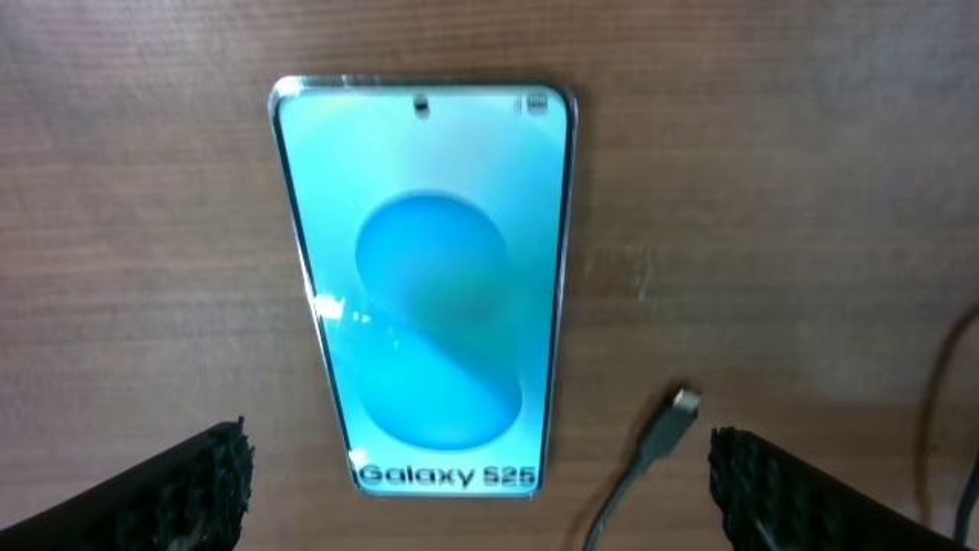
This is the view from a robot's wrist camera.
How about the phone, does it exceed 4 centimetres across? (Y/N) Y
